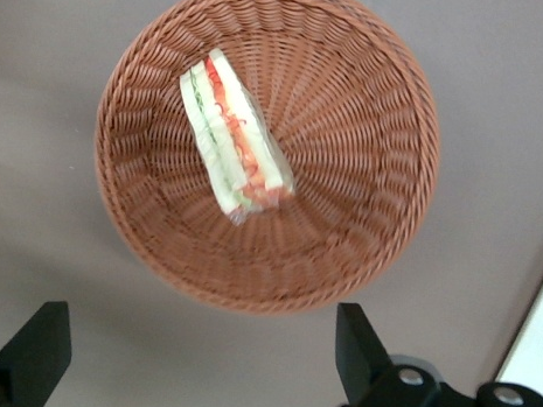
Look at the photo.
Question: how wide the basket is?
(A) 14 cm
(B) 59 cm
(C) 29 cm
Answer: C

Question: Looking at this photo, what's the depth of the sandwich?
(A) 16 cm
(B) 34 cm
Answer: B

